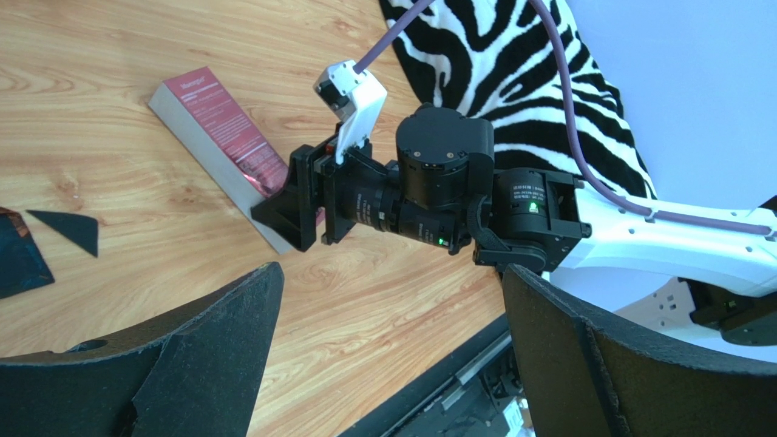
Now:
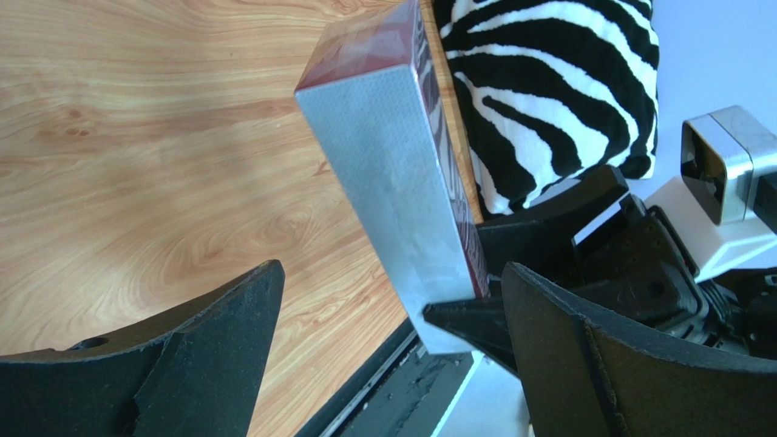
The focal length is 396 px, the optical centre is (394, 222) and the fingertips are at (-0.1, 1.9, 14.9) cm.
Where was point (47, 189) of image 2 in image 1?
[168, 231]
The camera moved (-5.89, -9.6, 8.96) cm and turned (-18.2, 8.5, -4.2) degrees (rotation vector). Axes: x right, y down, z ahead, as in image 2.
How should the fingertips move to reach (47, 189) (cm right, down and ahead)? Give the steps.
Match in image 1: (168, 231)
Lens distortion: small
With the camera's turn undone = (168, 231) rotated by (18.2, -8.5, 4.2) degrees = (71, 73)
Disparity in y = 73 - 189 = -116 px
Pixels from centre = 73 - 222 = -149 px
Depth = (focal length * move down - pixels from centre * move ahead) / disparity = (396 * (-9.6) - (-149) * 8.96) / (-116) = (-3801.6 - (-1335.04)) / (-116) = -2466.56 / (-116) = 21.3 cm
Right of the camera: about -19.0 cm
Down from the camera: about -1.8 cm
Offset = (right, down, depth) - fingertips = (-19.0, -1.8, 21.3) - (-0.1, 1.9, 14.9) = (-18.9, -3.7, 6.4) cm
Is that point where the fingertips would close? no
